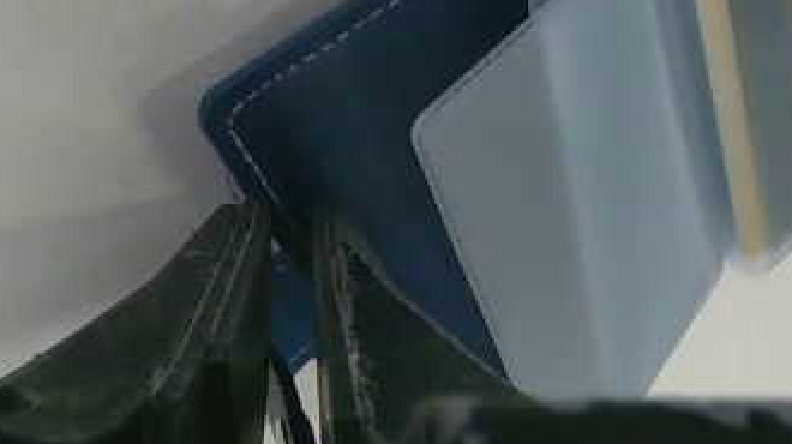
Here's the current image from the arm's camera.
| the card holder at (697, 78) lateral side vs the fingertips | right |
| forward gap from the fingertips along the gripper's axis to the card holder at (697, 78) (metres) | 0.030 |
